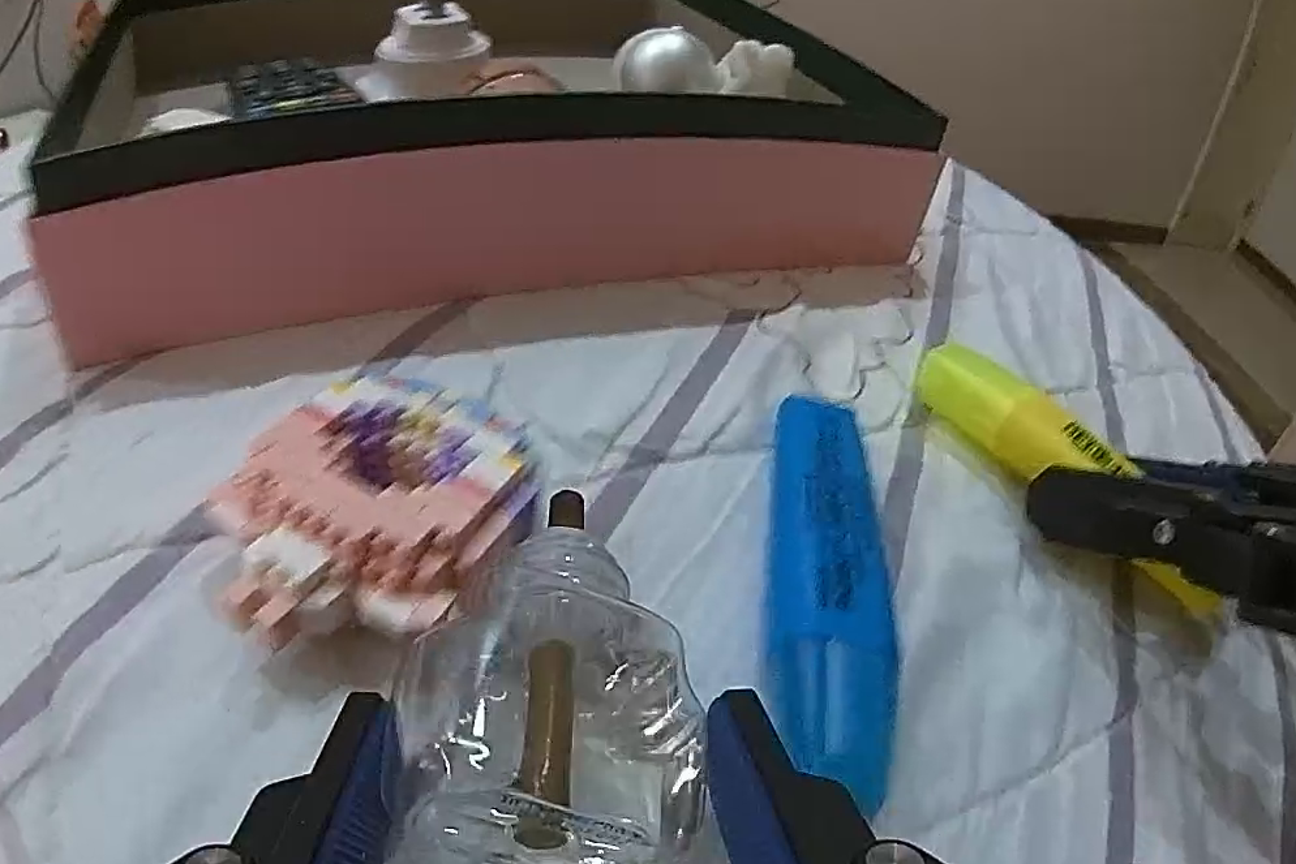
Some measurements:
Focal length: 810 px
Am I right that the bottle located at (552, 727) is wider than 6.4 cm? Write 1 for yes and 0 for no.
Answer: 0
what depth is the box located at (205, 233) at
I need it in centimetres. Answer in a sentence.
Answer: The depth of the box located at (205, 233) is 17.7 cm.
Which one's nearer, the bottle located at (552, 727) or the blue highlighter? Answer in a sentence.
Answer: Weighing the bottle located at (552, 727) against the blue highlighter for camera distance, the nearer is the bottle.
